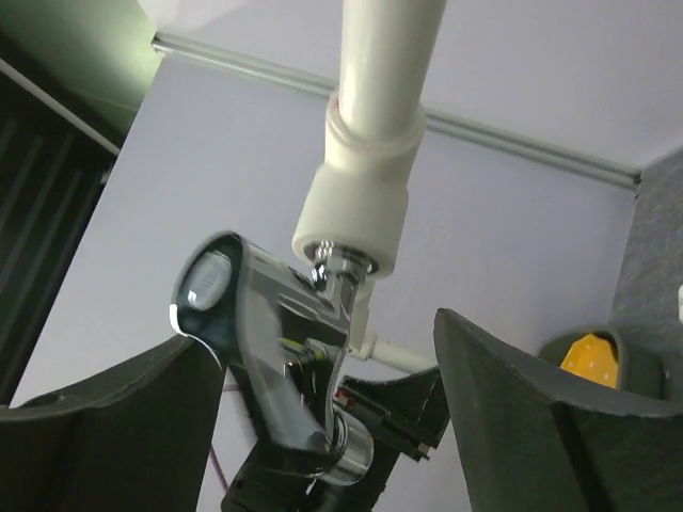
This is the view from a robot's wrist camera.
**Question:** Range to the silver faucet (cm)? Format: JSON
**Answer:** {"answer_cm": 10.8}

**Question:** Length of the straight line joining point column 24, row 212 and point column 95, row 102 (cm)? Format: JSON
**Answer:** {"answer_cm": 65.8}

